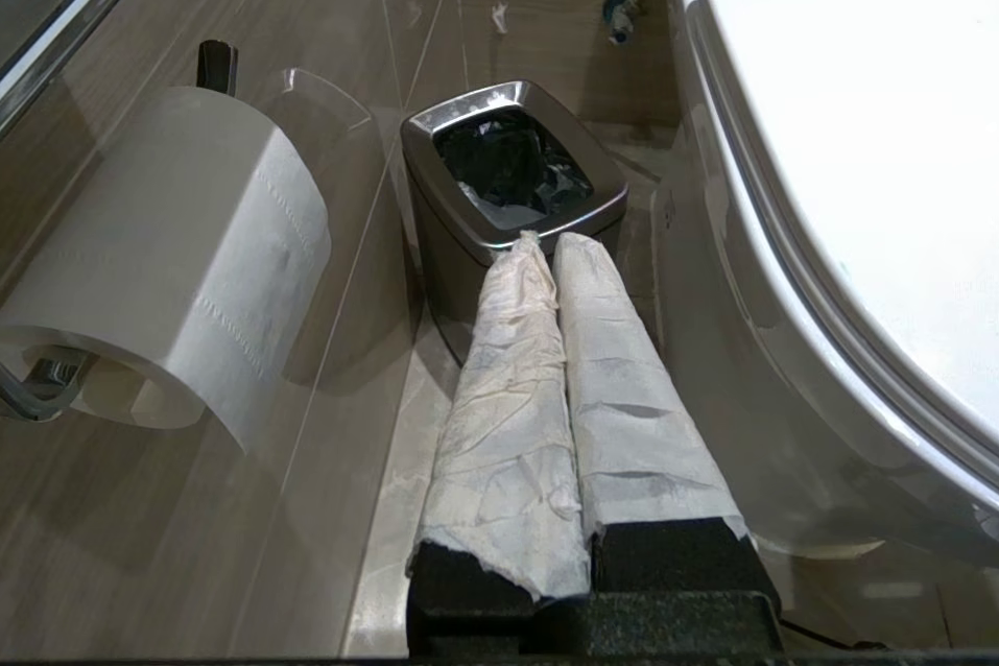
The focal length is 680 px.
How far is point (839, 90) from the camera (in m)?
0.468
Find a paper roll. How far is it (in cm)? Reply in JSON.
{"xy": [171, 278], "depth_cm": 19.8}
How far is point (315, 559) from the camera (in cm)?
56.5
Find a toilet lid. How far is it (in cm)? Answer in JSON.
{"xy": [931, 85], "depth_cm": 46.8}
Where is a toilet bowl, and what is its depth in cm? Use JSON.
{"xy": [904, 220], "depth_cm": 39.8}
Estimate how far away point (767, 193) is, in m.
0.443
